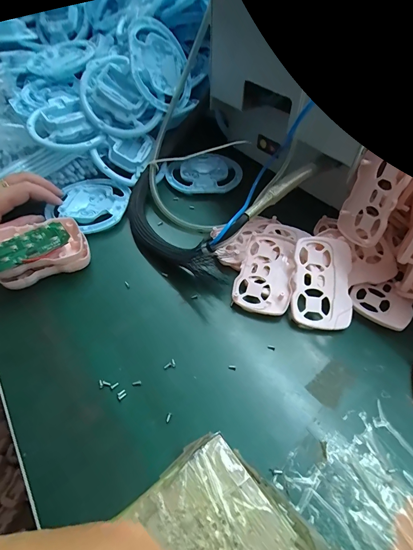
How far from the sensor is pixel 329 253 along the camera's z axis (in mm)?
304

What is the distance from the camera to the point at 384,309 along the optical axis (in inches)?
11.47

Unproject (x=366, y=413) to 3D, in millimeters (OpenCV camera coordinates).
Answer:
(123, 107, 242)

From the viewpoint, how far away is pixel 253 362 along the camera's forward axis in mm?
270

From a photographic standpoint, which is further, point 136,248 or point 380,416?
point 136,248

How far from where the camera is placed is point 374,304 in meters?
0.295

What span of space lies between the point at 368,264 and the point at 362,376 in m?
0.112

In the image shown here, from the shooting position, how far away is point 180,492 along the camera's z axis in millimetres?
189

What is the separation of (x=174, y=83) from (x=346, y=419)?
448 mm

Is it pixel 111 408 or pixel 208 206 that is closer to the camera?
pixel 111 408

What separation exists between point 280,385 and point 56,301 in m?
0.223

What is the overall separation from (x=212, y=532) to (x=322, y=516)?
0.249 ft

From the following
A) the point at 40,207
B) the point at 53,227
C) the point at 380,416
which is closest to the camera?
the point at 380,416

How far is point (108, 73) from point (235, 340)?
0.372m

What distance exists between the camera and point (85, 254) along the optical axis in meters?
0.333

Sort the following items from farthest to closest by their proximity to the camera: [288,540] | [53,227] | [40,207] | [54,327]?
[40,207] > [53,227] > [54,327] > [288,540]

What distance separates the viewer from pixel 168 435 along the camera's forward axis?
231mm

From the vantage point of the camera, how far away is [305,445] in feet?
0.748

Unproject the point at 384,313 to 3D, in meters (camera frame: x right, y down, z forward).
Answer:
(0.164, 0.036, 0.288)

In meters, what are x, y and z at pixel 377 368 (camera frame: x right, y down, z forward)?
(0.144, 0.079, 0.265)

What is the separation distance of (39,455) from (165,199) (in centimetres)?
30.0

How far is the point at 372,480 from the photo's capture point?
21.4 cm

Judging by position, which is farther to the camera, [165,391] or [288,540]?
[165,391]
